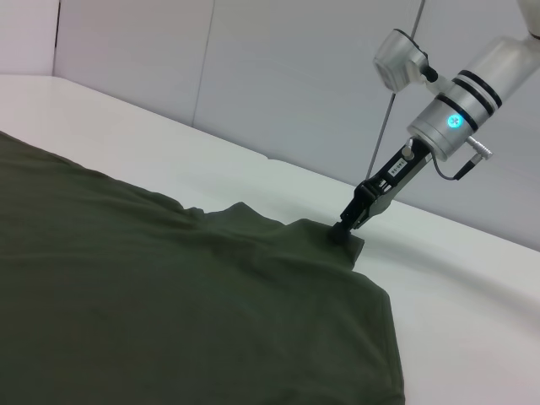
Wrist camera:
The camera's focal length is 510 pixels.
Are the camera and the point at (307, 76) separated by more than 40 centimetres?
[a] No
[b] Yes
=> b
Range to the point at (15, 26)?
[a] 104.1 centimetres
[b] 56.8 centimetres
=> a
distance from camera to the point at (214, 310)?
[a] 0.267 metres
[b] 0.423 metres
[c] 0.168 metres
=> b
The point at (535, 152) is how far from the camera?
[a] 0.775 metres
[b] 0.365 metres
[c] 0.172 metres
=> a
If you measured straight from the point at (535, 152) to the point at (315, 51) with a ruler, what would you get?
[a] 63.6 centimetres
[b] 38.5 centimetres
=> b
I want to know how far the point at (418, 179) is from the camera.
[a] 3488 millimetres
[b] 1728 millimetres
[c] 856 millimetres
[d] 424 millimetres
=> c
